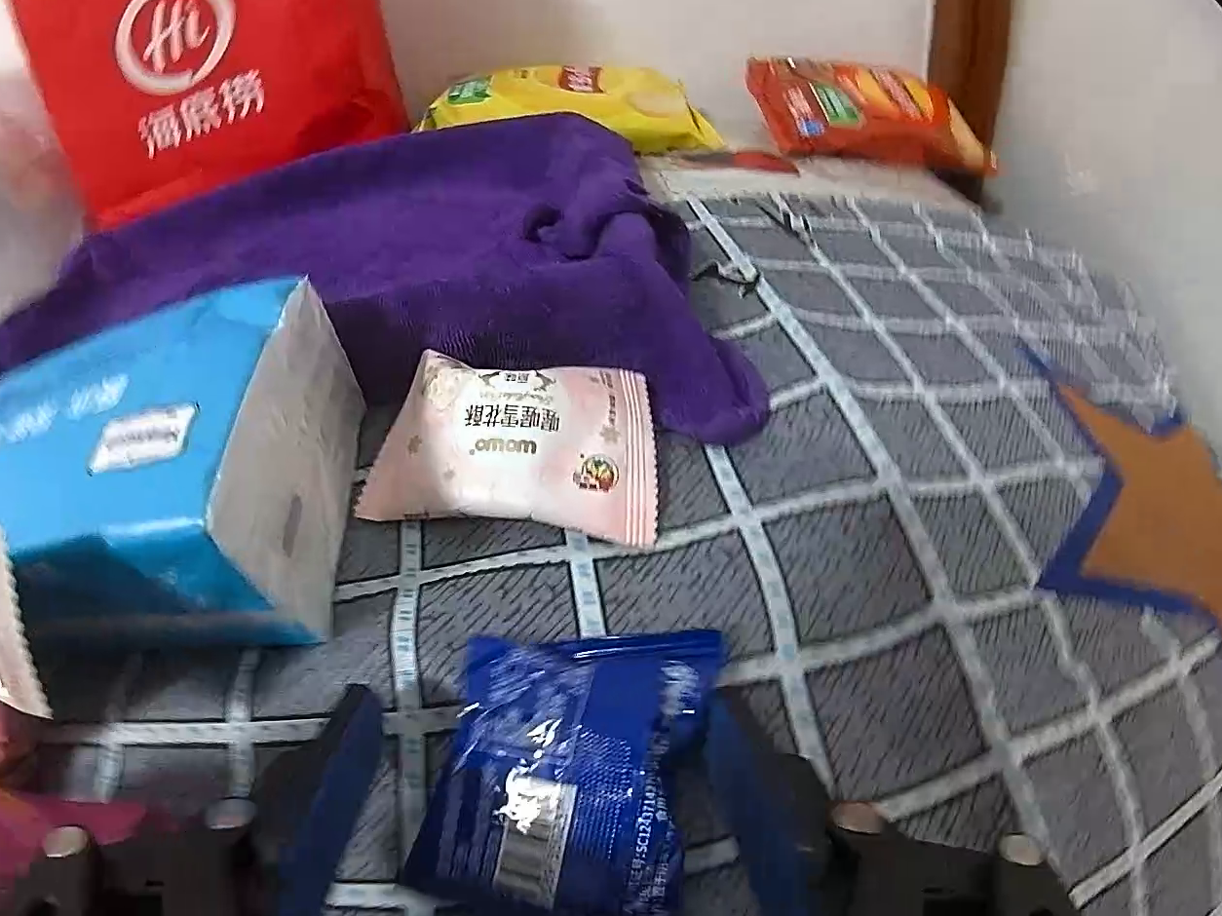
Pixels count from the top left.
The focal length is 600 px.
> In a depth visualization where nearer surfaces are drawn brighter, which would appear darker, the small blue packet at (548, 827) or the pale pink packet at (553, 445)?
The pale pink packet
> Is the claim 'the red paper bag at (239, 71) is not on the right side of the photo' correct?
Yes
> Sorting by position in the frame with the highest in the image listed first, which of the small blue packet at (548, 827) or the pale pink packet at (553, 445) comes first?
The pale pink packet
